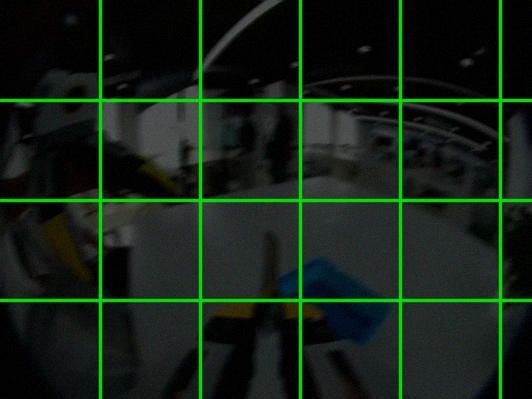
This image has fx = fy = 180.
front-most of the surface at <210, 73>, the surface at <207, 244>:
The surface at <207, 244>.
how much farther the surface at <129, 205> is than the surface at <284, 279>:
2.20 metres.
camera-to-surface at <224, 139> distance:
1.76 metres.
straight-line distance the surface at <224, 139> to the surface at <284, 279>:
1.82 metres.
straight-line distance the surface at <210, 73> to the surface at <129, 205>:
3.25 metres.
